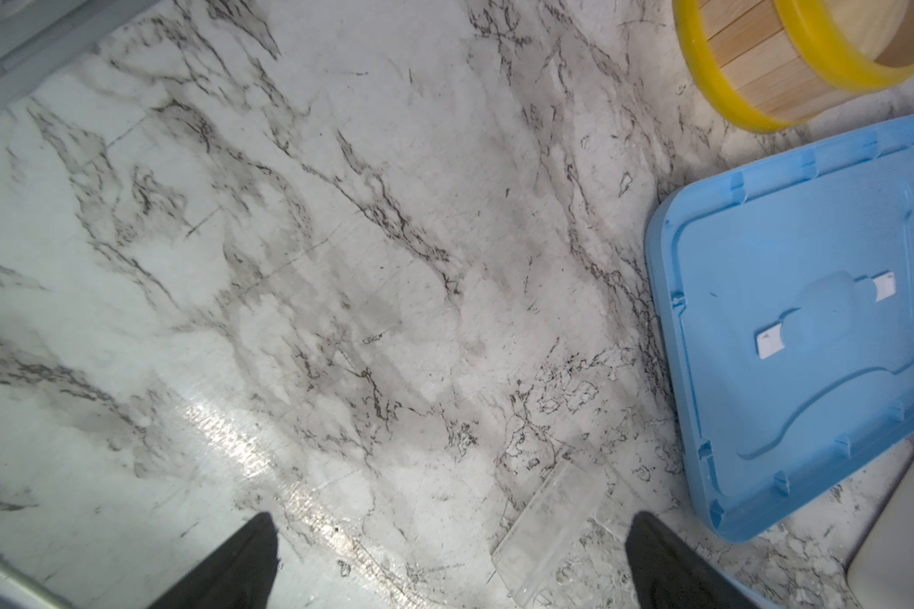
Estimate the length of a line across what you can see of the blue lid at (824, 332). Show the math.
True size ≈ 25.0 cm
Edge pixels: (791, 150), (851, 472)
Apparent size = sqrt((851 - 791)^2 + (472 - 150)^2) = 328 px
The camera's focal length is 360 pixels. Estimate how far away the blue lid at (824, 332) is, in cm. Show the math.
Depth = focal length * true size / apparent size = 360 * 25.0 / 328 = 27.4 cm
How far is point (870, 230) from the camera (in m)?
0.30
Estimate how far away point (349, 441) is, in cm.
19.5
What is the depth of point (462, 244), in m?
0.21
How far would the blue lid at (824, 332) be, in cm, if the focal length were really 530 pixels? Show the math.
Depth = focal length * true size / apparent size = 530 * 25.0 / 328 = 40.4 cm
